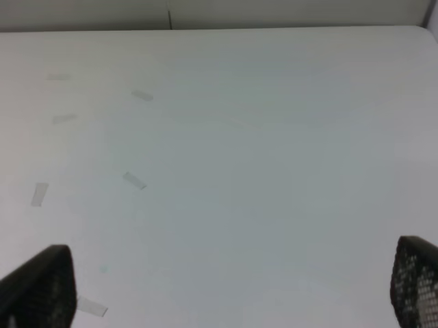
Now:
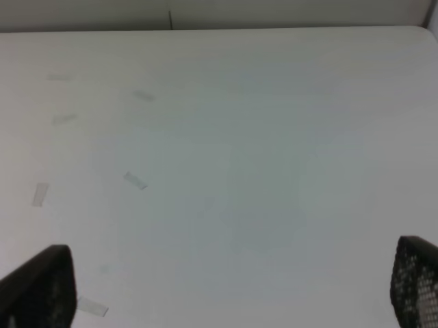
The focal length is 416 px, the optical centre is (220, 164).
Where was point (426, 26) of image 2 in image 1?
[426, 25]
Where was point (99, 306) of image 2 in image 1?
[98, 306]
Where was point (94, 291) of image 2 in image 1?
[93, 291]
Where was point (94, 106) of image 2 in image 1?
[93, 106]
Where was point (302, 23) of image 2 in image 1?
[302, 23]
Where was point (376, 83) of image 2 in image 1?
[376, 83]
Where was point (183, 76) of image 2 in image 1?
[182, 76]
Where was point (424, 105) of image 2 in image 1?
[424, 105]
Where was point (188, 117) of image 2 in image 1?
[187, 116]
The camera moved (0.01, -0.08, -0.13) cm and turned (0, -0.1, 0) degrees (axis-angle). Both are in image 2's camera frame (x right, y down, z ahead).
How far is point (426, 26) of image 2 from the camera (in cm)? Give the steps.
Same point in image 1: (426, 25)
Lens distortion: small
Corrected for the turn = (426, 25) rotated by (0, 0.1, 0) degrees = (427, 25)
Shift in x = 427 - 426 = 1 px, too small to triangulate
Depth ≈ 68.2 cm
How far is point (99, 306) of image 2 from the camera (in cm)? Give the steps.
Same point in image 1: (98, 306)
Lens distortion: small
Corrected for the turn = (98, 306) rotated by (0, 0.1, 0) degrees = (99, 306)
Shift in x = 99 - 99 = 0 px, too small to triangulate
Depth ≈ 38.0 cm
